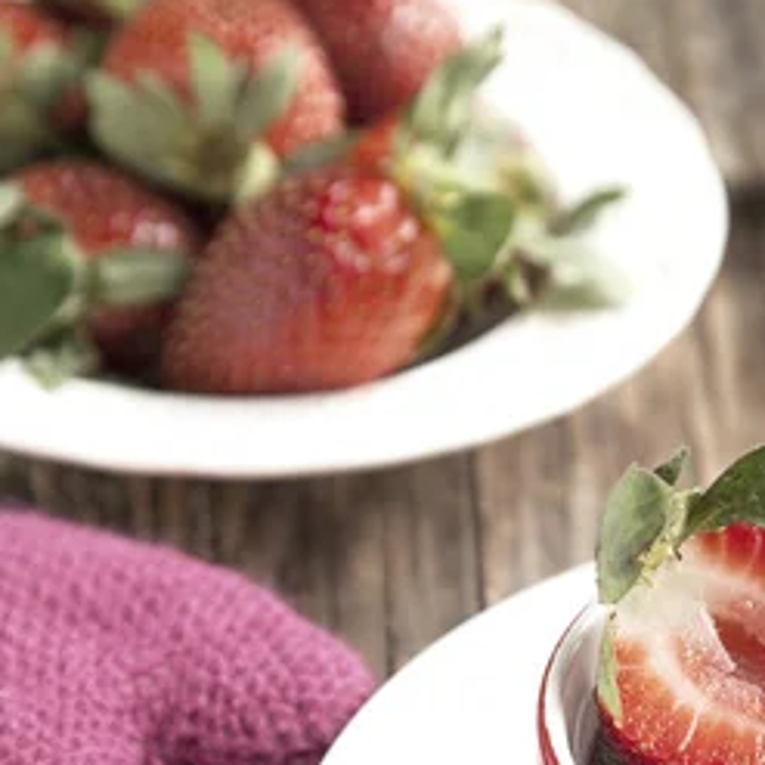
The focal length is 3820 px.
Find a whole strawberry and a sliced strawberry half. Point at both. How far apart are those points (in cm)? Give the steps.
Whole strawberry: at (373, 258), depth: about 55.9 cm
Sliced strawberry half: at (751, 679), depth: about 43.6 cm
Difference across the image: about 7.9 cm
Depth difference = 55.9 - 43.6 = 12.3 cm
Straight-line distance = sqrt(difference across the image^2 + depth difference^2) = sqrt(7.9^2 + 12.3^2) = 14.6 cm
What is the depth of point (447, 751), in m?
0.481
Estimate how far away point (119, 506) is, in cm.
58.1
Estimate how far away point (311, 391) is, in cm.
56.7
